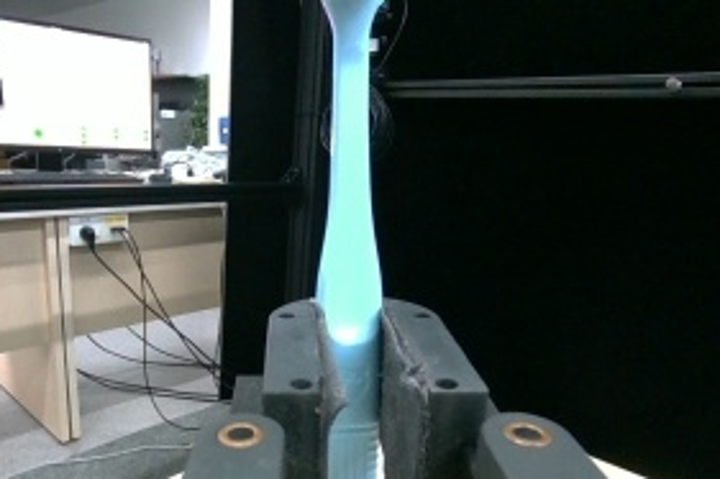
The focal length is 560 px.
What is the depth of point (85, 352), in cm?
210.2
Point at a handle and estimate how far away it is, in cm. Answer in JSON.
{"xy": [352, 318], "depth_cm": 9.8}
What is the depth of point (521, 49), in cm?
104.0
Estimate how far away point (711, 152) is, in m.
0.877
